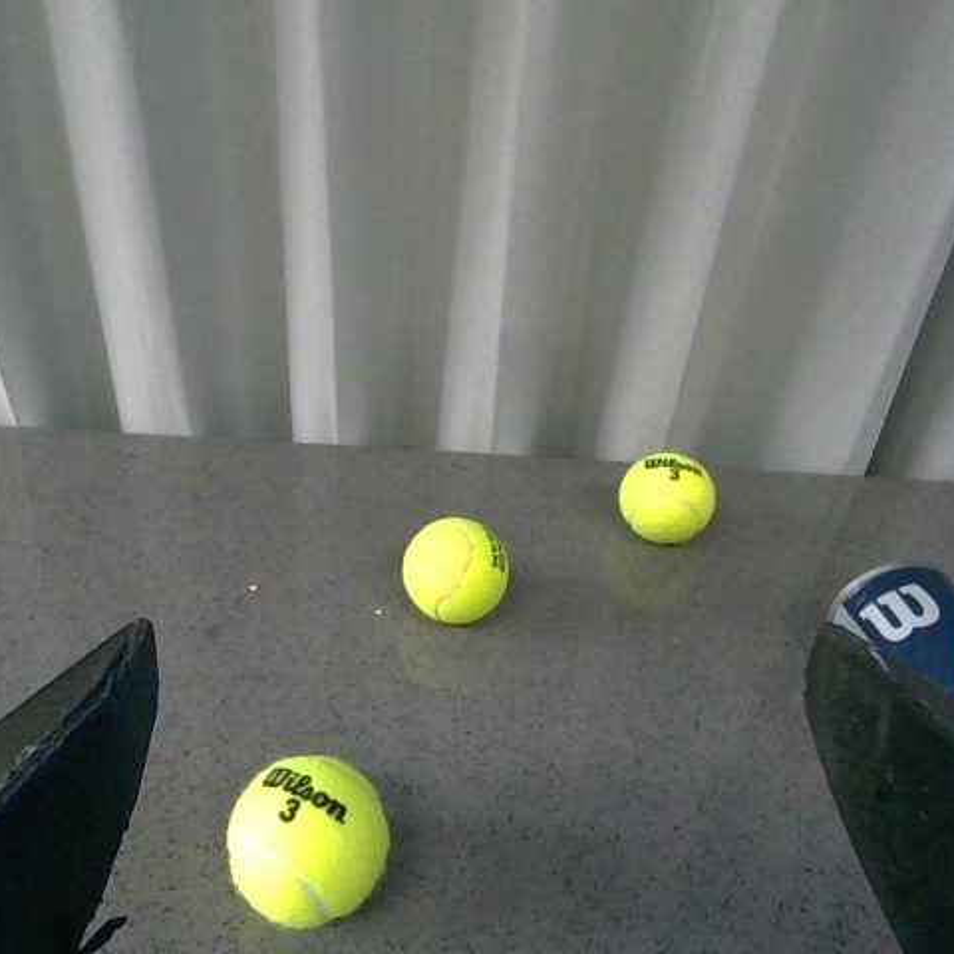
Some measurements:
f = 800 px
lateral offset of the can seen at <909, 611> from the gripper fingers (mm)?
Right: 228 millimeters
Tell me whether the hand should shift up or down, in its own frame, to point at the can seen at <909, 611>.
Down
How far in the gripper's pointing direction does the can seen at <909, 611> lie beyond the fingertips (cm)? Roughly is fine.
21 centimeters
